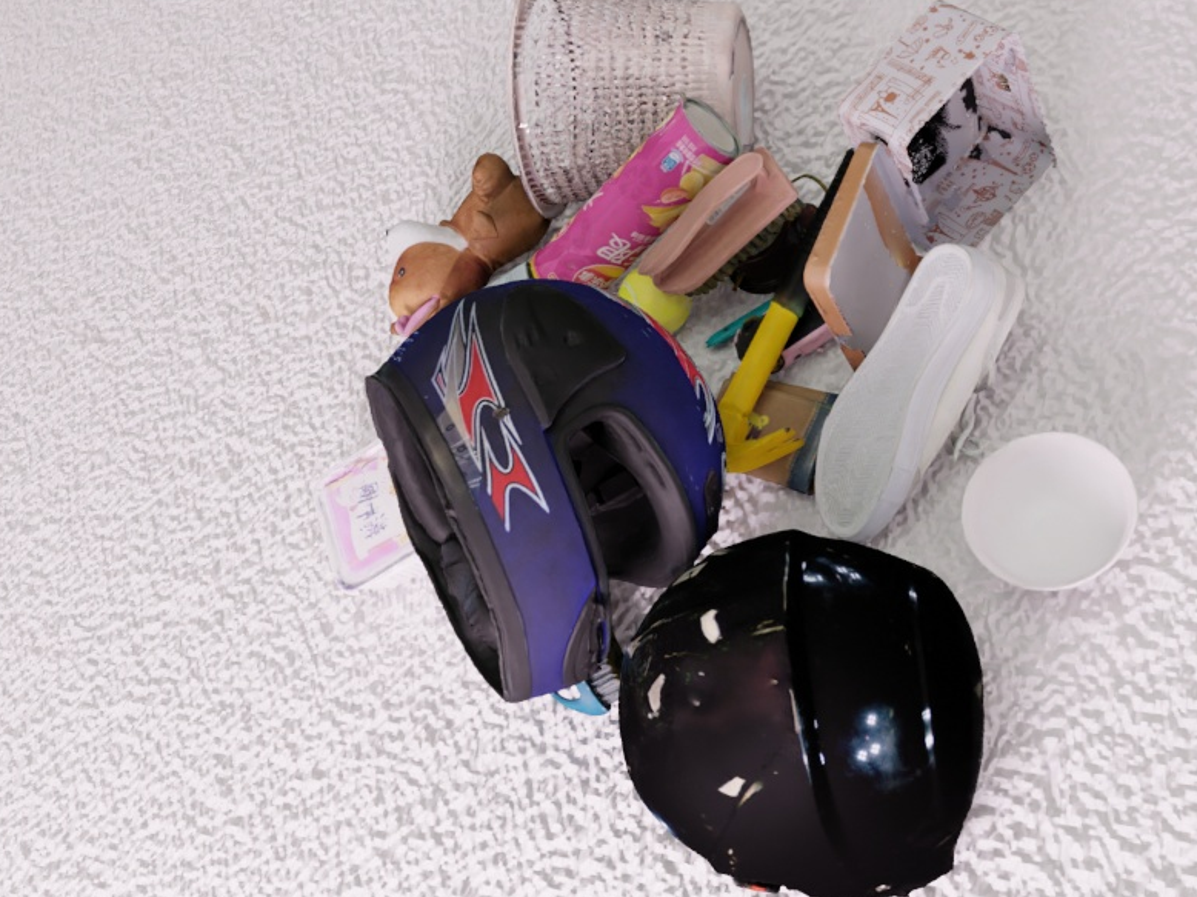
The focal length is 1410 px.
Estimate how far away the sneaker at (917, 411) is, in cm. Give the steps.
Opposite edges: (994, 257), (826, 529)
Real size across the view ≈ 24.4 cm
Size in pixels = √((994 − 826)² + (529 − 257)²) = 320 px
Distance from the camera = focal length × real size / size in pixels = 1410 × 24.4 / 320 = 107.5 cm
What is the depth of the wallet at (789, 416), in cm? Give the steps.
Opposite edges: (799, 386), (775, 485)
Real size across the view ≈ 8.4 cm
Size in pixels = √((799 − 775)² + (485 − 386)²) = 102 px
Distance from the camera = focal length × real size / size in pixels = 1410 × 8.4 / 102 = 116.1 cm
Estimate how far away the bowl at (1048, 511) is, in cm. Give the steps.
Opposite edges: (960, 511), (1137, 511)
Real size across the view ≈ 12.5 cm
Size in pixels = 1137 − 960 = 177 px
Distance from the camera = focal length × real size / size in pixels = 1410 × 12.5 / 177 = 99.6 cm
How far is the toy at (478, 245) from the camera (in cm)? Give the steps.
Opposite edges: (391, 328), (542, 214)
Real size across the view ≈ 18.2 cm
Size in pixels = √((542 − 391)² + (328 − 214)²) = 189 px
Distance from the camera = focal length × real size / size in pixels = 1410 × 18.2 / 189 = 135.8 cm
